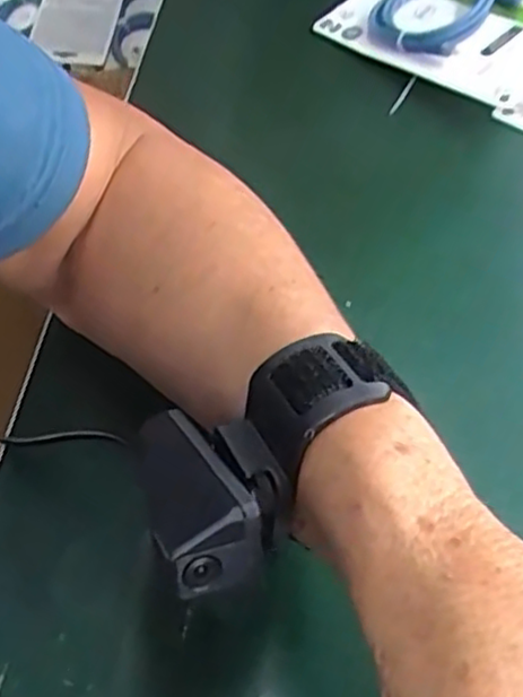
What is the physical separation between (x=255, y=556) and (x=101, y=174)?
181mm

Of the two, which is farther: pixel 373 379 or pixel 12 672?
pixel 12 672

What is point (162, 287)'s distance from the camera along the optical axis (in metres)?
0.29

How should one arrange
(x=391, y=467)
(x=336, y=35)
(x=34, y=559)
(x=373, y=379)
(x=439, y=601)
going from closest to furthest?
(x=439, y=601), (x=391, y=467), (x=373, y=379), (x=34, y=559), (x=336, y=35)

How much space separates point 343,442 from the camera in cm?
20.5

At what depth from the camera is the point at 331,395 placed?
218mm

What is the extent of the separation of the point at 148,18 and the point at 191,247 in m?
0.81

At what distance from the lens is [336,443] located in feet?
0.68

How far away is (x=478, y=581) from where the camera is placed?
0.547 feet

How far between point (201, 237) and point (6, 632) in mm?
164

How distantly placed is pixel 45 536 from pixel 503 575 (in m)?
0.20

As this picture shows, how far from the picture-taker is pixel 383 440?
0.20 metres

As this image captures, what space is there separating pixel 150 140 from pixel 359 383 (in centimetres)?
16.7

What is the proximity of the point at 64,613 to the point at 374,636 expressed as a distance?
0.494 feet

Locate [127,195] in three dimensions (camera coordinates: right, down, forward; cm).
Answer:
(-5.4, -6.0, 32.0)

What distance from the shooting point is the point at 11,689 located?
263mm

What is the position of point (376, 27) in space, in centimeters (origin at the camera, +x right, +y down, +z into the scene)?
(7.8, -21.3, 54.5)

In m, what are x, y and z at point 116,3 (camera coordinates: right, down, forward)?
(-0.178, -0.421, 1.011)

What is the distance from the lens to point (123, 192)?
0.32 m

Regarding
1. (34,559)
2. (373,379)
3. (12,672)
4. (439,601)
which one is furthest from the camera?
(34,559)

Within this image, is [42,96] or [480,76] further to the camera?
[480,76]

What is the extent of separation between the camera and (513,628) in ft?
0.52

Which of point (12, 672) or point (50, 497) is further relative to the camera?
point (50, 497)
